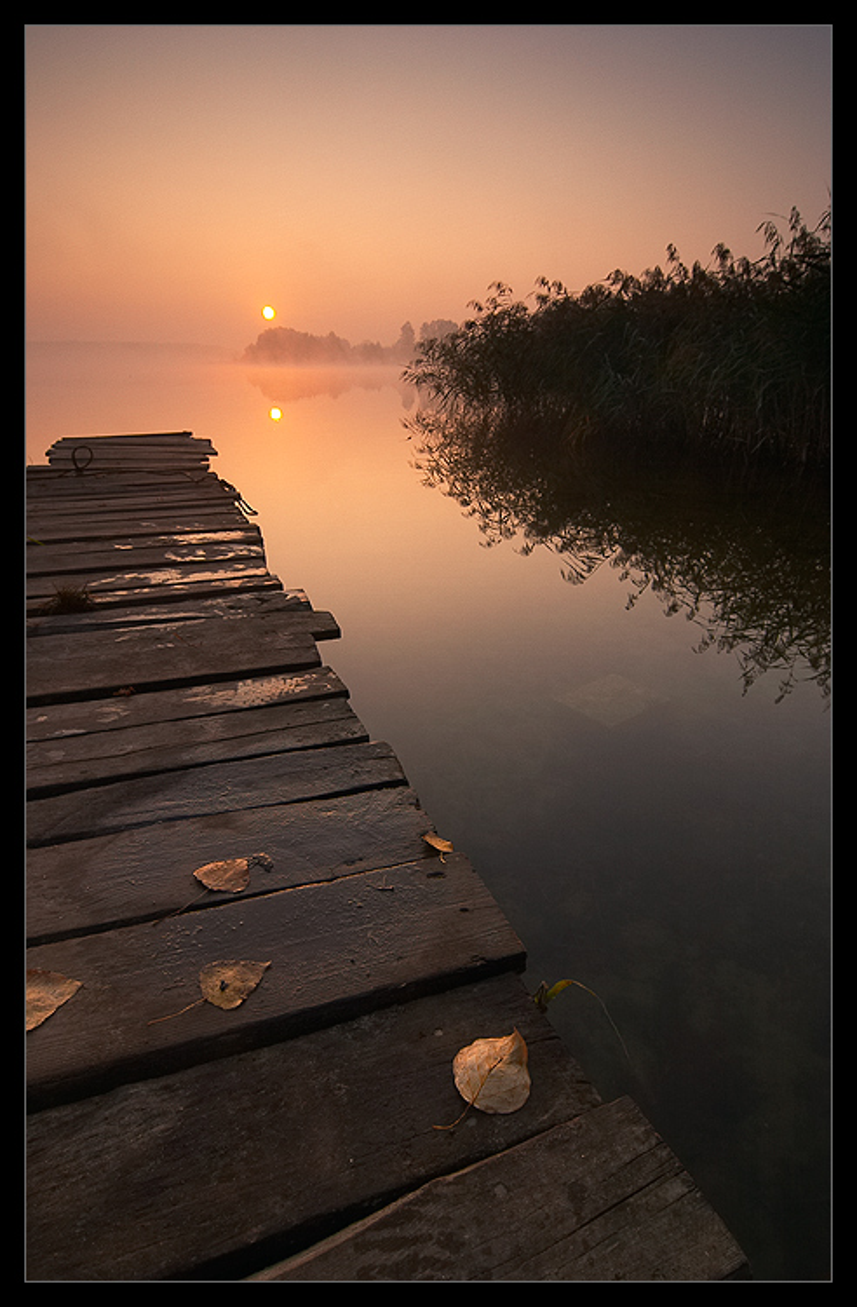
Camera distance of point 159,950? Answer in metres. Return JSON. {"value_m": 0.941}
Estimate the camera's range to the weathered wooden plank seen at 277,1142. Answer in metres. Return JSON. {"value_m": 0.788}
What's the camera's distance to point 291,1103? Answer in metres. Return JSON. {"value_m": 0.813}
distance from camera to point 128,978? Answer in metres. Return JSON. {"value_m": 0.909}
distance camera point 467,987
Answer in metres. Return JSON. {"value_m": 0.922}
Calculate the distance from point 467,987 to the weathered wooden plank seen at 277,1142. Answer in metres. Return JSON. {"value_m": 0.254}
